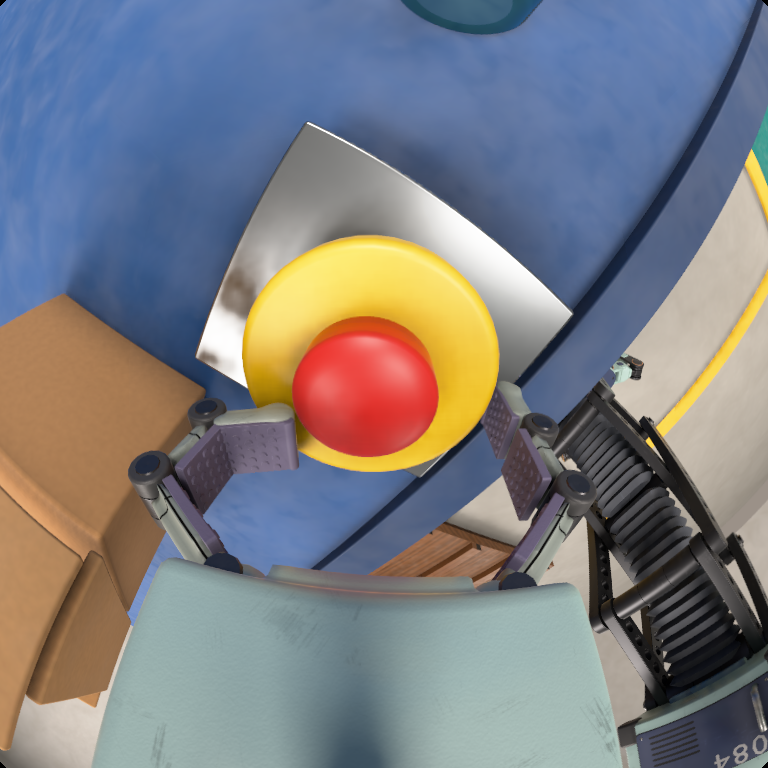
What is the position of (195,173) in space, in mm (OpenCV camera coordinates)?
(-105, -118, 133)

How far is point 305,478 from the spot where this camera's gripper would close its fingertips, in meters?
0.14

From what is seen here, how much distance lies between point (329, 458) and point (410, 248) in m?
0.08

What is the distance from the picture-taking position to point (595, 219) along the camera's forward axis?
5.57 inches

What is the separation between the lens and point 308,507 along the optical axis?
0.868 ft

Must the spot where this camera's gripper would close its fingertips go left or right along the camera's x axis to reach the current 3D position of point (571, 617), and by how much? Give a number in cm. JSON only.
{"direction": "right", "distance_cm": 3.3}

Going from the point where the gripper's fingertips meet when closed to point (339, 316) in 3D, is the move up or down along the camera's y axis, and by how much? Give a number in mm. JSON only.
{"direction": "up", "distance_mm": 26}

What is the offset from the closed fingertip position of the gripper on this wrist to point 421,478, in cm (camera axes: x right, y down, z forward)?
(3.0, 6.3, 9.2)

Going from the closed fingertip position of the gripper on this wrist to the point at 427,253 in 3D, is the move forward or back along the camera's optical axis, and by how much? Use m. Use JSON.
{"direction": "back", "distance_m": 0.053}

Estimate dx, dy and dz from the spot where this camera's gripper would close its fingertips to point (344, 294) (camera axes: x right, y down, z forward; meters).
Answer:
(-0.010, -0.032, -0.048)

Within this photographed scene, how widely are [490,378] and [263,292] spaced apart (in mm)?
78

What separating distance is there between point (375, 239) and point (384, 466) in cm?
8.4

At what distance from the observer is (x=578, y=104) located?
0.352 ft

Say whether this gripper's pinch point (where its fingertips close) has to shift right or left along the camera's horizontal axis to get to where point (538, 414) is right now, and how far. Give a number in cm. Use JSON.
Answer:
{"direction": "right", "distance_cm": 6.2}

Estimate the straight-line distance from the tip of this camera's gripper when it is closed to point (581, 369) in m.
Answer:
0.13

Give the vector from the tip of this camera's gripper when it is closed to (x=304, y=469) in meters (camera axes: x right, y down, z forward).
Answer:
(-0.059, 0.060, 0.100)

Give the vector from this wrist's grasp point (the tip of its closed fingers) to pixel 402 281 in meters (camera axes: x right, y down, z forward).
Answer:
(0.007, -0.035, -0.050)

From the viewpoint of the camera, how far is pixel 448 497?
231 millimetres

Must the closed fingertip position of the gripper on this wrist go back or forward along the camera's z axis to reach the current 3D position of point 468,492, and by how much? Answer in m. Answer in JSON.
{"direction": "forward", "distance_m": 0.088}

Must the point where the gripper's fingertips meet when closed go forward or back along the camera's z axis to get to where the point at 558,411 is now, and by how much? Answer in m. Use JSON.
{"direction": "forward", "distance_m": 0.050}
